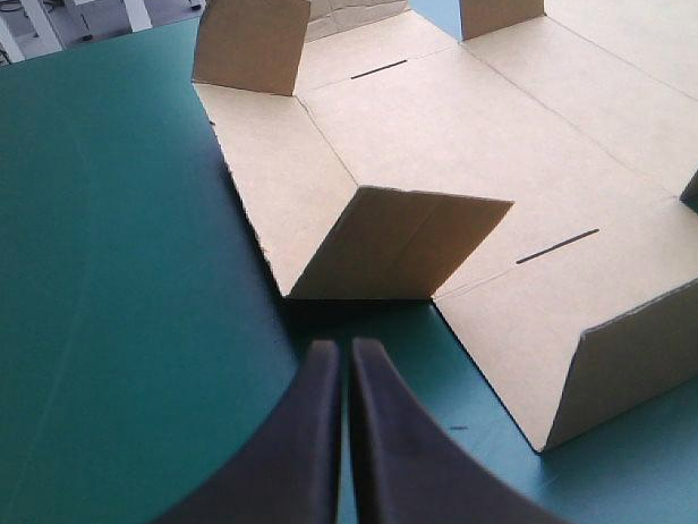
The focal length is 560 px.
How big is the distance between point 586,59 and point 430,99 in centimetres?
14.7

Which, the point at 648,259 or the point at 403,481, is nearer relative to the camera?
the point at 403,481

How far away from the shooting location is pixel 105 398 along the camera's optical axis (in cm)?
32.4

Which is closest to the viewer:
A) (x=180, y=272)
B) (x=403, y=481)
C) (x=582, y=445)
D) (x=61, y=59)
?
(x=403, y=481)

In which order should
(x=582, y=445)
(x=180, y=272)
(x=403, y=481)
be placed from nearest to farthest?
(x=403, y=481), (x=582, y=445), (x=180, y=272)

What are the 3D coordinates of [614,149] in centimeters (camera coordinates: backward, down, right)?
(-41.9, -8.4, 19.7)

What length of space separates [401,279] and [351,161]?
0.156m

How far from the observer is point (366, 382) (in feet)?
0.318

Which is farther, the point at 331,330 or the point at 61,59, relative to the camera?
the point at 61,59

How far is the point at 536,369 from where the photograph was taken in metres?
0.306

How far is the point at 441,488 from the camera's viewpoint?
0.224 ft

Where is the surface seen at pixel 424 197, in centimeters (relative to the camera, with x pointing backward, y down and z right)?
(-27.0, -3.1, 3.6)

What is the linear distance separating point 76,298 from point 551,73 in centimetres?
42.7

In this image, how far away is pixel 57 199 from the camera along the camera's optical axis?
0.456 meters

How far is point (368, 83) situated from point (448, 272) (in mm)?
264

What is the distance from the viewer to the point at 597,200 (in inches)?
15.16

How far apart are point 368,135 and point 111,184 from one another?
218 millimetres

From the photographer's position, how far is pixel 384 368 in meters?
0.103

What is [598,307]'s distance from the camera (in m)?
0.328

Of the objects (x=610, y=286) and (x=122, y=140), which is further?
(x=122, y=140)

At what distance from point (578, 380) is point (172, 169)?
356 millimetres

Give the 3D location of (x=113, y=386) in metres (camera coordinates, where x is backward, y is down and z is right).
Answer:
(-0.330, 0.072, -0.136)

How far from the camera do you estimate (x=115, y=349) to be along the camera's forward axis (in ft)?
1.141
